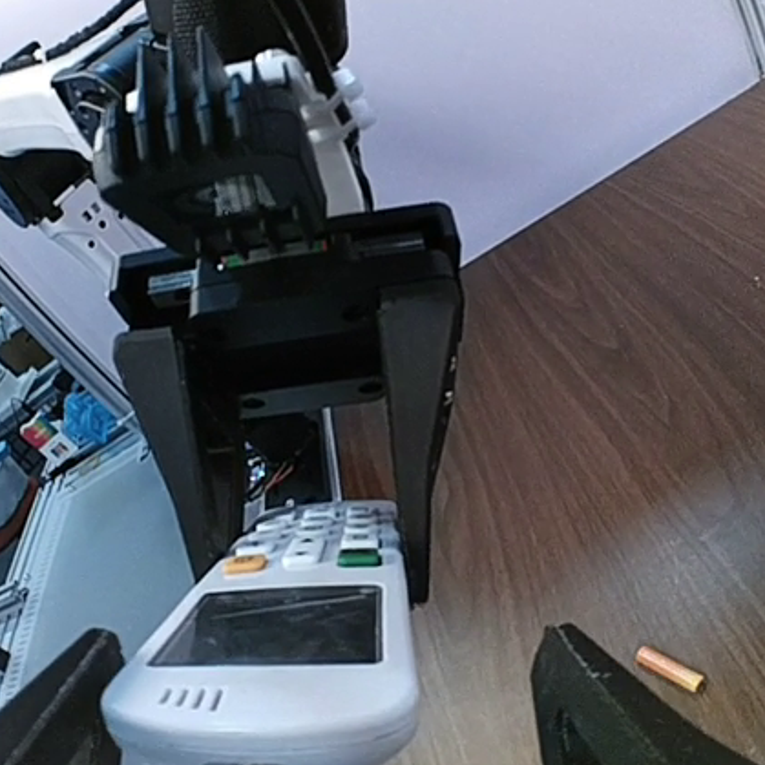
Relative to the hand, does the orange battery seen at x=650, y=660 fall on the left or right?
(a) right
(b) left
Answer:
(a)
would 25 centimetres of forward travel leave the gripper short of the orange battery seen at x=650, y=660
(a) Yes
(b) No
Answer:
(b)
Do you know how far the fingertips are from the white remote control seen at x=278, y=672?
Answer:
0.7 inches
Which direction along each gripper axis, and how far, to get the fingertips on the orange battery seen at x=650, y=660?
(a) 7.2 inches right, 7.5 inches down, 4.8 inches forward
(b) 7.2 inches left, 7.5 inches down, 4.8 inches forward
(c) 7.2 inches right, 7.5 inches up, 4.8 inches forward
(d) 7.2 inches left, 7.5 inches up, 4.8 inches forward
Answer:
(a)
